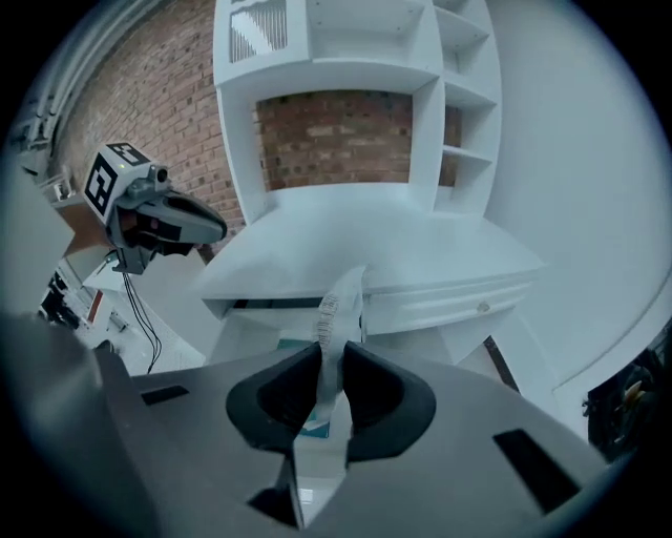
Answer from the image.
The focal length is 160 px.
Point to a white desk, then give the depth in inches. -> (389, 242), 15.6 inches
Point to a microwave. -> I can't find the microwave in this picture.
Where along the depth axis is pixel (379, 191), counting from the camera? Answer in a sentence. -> The depth is 28.0 inches.
